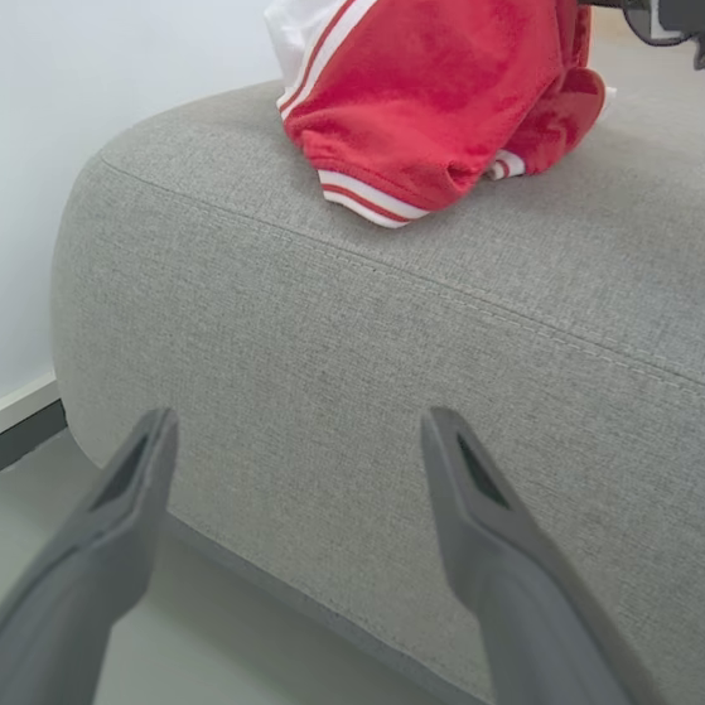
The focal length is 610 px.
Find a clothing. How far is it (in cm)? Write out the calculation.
Pixel: (430, 22)
Edge pixels: (279, 99), (587, 38)
Apparent size = sqrt((587 - 279)**2 + (99 - 38)**2) = 314 px
Physical size ~ 15.8 cm
Distance from the camera = focal length * physical size / apparent size = 610 * 15.8 / 314 = 30.7 cm
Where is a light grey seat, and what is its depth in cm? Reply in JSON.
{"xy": [700, 324], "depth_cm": 25.7}
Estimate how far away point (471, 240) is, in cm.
28.9
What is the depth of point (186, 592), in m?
0.497
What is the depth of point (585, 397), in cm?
25.9
